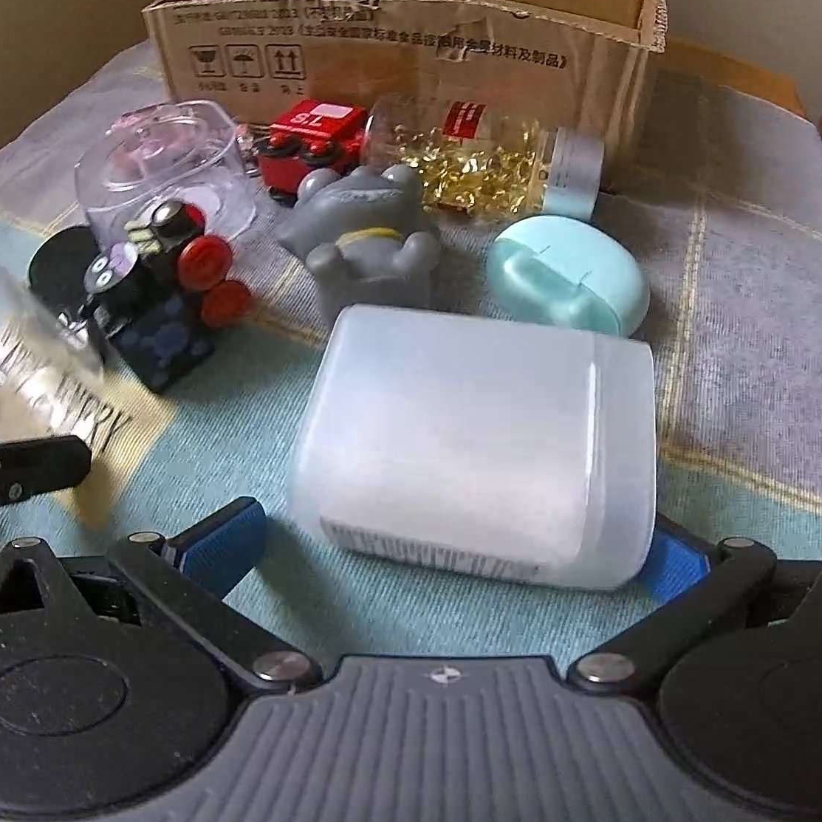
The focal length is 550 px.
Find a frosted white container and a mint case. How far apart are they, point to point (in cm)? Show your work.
Frosted white container: pixel (472, 440), depth ≈ 12.6 cm
Mint case: pixel (568, 278), depth ≈ 17.7 cm
Offset across the image ≈ 5.8 cm
Depth offset = 17.7 − 12.6 = 5.1 cm
Distance = √(offset across the image² + depth offset²) = √(5.8² + 5.1²) = 7.7 cm
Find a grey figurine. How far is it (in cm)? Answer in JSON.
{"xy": [360, 235], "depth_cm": 16.7}
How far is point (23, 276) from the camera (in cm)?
20.8
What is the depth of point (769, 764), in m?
0.035
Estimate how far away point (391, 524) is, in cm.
12.1
